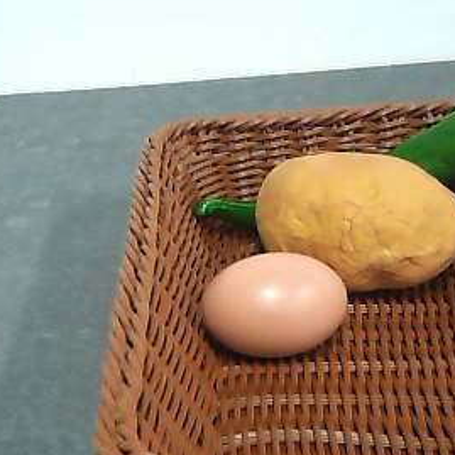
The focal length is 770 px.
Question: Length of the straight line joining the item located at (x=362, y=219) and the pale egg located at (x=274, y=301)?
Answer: Approximately 5.8 cm.

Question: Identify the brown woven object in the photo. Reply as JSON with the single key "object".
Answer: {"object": "basket"}

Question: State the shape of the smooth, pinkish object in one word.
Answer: oval

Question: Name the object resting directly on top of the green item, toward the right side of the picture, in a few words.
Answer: a yellowish-brown potato

